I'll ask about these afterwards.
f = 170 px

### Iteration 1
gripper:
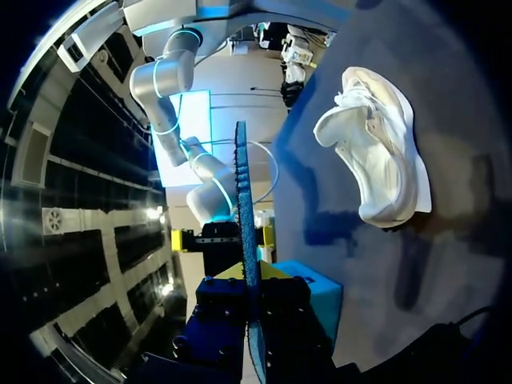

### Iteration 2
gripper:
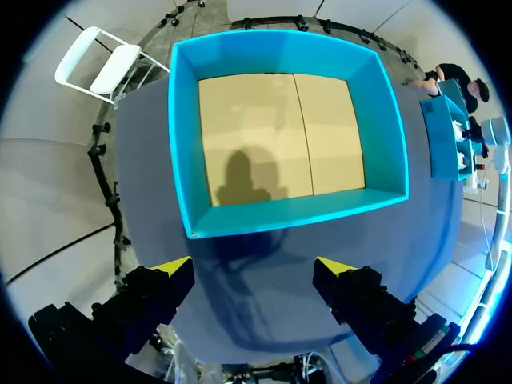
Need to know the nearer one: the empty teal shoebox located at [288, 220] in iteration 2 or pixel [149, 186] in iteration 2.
Between the empty teal shoebox located at [288, 220] in iteration 2 and pixel [149, 186] in iteration 2, the one more in the foreground is the empty teal shoebox located at [288, 220] in iteration 2.
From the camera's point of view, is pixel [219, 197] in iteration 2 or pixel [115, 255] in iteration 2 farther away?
Between pixel [219, 197] in iteration 2 and pixel [115, 255] in iteration 2, the one that lies farther from the camera is pixel [115, 255] in iteration 2.
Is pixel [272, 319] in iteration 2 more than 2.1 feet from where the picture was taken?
No
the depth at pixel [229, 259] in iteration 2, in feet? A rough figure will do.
The camera is separated from pixel [229, 259] in iteration 2 by 1 foot.
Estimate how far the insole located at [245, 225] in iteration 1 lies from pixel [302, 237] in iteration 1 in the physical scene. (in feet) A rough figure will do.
Taking depth into account, pixel [302, 237] in iteration 1 and the insole located at [245, 225] in iteration 1 are 2 feet apart.
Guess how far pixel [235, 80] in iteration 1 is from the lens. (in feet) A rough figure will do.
The image puts pixel [235, 80] in iteration 1 at a depth of 7 feet.
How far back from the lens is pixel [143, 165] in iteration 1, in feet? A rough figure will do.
The range from the camera to pixel [143, 165] in iteration 1 is 14 feet.
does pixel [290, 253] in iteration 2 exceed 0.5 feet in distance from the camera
Yes
